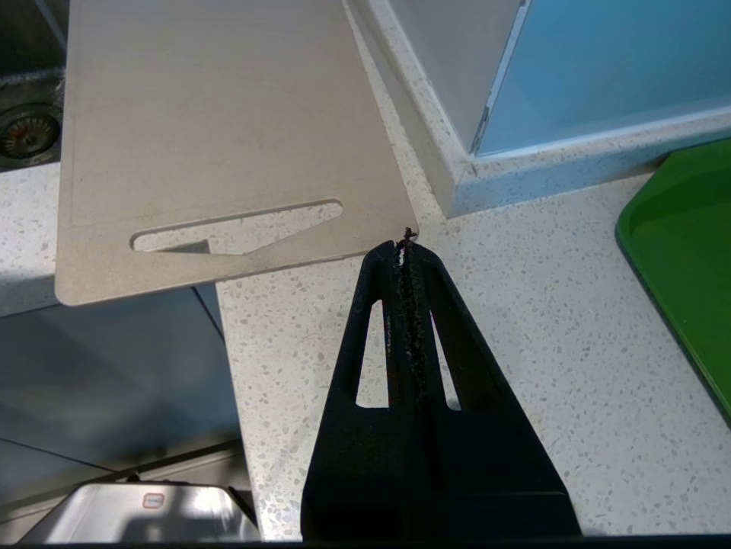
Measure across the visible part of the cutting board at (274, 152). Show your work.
Actual span ~ 25.7 cm
Opposite edges: (62, 152), (391, 152)
Span in pixels = 391 - 62 = 329 px
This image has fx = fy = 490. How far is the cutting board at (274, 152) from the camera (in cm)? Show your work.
Depth = focal length * actual span / span in pixels = 490 * 25.7 / 329 = 38.3 cm
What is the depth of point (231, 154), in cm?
38.2
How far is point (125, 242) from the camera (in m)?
0.346
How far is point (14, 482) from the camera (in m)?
0.858
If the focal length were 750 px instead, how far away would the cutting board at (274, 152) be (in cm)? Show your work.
Depth = focal length * actual span / span in pixels = 750 * 25.7 / 329 = 58.6 cm
